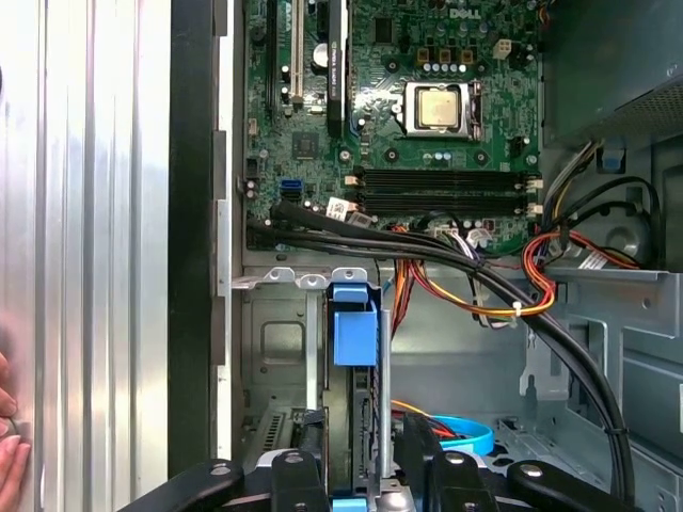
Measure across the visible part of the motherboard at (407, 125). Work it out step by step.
Actual size ≈ 24.3 cm
Endpoints: (245, 125), (537, 125)
Apparent size = 537 - 245 = 292 px
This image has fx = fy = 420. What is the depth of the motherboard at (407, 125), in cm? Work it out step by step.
Depth = focal length * actual size / apparent size = 420 * 24.3 / 292 = 35.0 cm
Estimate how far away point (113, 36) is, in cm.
35.7
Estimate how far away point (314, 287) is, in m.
0.204
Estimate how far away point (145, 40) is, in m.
0.357
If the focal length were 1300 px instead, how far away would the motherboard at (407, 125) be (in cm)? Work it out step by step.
Depth = focal length * actual size / apparent size = 1300 * 24.3 / 292 = 108.2 cm
